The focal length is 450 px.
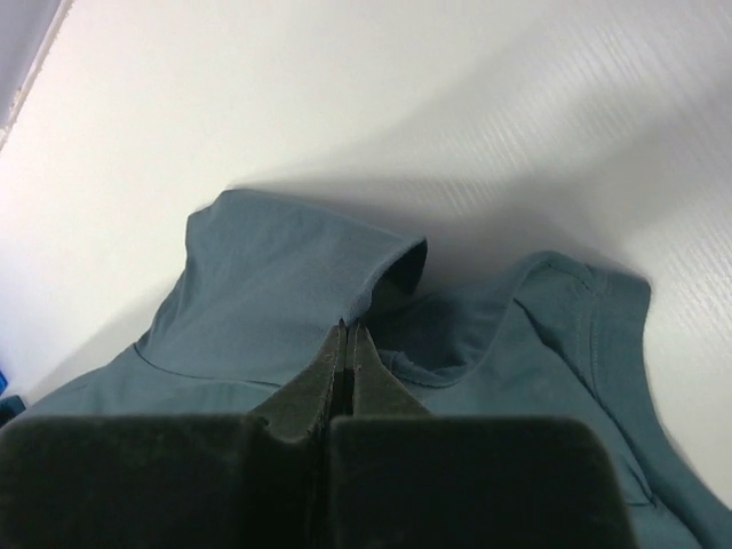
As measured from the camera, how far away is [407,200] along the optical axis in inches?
9.98

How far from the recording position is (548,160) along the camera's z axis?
217mm

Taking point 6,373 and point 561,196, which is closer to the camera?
point 561,196

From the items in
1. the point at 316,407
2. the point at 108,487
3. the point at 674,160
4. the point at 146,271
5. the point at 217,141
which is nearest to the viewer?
the point at 108,487

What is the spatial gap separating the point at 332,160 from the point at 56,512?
25.2 centimetres

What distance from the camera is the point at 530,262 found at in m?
0.231

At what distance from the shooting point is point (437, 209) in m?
0.247

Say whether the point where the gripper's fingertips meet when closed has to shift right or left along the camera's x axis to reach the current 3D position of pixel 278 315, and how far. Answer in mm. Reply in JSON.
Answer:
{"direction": "left", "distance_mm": 50}

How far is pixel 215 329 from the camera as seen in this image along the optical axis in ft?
1.034

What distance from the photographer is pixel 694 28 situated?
0.591 ft

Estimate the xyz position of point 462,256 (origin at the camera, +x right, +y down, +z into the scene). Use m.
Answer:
(0.051, -0.011, 0.248)

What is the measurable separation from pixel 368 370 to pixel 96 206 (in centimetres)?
37.2

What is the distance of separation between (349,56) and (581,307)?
0.595 ft

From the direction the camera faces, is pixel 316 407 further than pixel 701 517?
No

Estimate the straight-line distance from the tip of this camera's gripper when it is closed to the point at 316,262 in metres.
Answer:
0.122

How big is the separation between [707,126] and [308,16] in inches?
8.05

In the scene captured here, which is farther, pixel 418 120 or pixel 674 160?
pixel 418 120

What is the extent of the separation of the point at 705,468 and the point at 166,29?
40.8 centimetres

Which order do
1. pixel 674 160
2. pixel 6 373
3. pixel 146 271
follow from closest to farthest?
pixel 674 160 → pixel 146 271 → pixel 6 373

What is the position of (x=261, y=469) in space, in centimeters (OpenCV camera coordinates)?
(-1.0, 1.8, 4.2)

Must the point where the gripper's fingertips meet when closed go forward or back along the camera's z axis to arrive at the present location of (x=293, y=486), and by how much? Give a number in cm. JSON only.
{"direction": "back", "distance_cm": 9.8}

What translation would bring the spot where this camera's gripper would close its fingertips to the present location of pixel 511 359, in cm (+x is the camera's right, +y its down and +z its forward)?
(8.1, 2.4, 8.7)

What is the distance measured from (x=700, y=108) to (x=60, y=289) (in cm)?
52.6

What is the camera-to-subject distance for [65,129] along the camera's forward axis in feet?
1.214

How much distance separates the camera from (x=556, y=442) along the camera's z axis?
0.033m

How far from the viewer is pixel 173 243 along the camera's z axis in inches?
13.80

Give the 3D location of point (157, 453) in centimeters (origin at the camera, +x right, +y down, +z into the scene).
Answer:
(-1.5, 1.3, 3.2)
